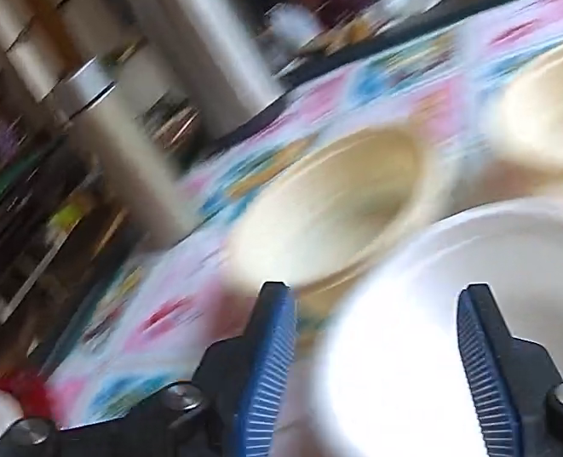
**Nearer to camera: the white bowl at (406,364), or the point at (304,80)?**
white bowl at (406,364)

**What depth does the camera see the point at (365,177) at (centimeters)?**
35.1

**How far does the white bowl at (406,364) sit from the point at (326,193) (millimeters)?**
173

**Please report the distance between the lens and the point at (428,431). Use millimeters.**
192

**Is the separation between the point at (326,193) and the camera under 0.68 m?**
yes

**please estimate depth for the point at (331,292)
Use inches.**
10.2

